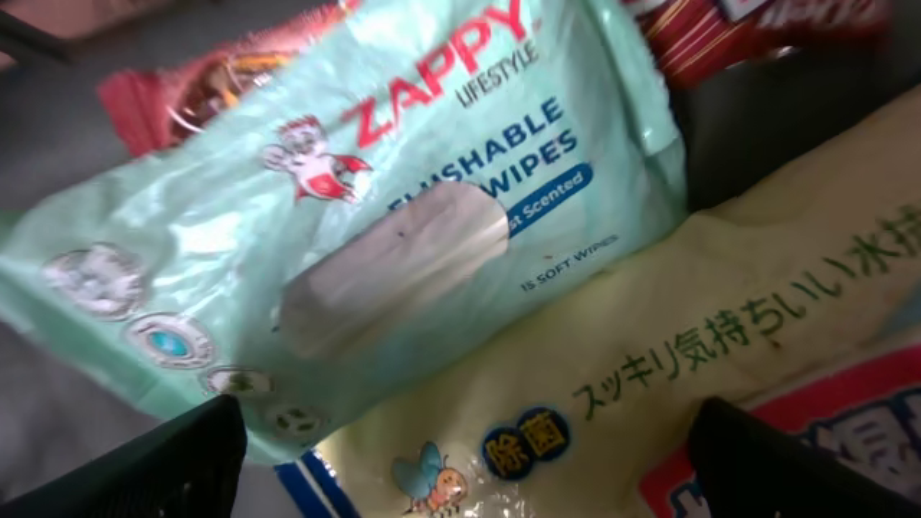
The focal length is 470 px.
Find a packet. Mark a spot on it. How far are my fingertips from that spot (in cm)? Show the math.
Where the fingertips would meet: pixel (458, 425), depth ≈ 9.5 cm
Packet: pixel (289, 264), depth ≈ 9.0 cm
Ahead = object depth - fingertip depth = 9.0 - 9.5 = -0.5 cm
Right of the fingertips ≈ -3.2 cm
Down from the fingertips ≈ -3.3 cm
Straight-line distance = √(ahead² + right² + down²) = √((-0.5)² + (-3.2)² + (-3.3)²) = 4.6 cm
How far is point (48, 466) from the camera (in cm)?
13.1
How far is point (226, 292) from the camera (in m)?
0.089
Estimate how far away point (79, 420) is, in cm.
12.8
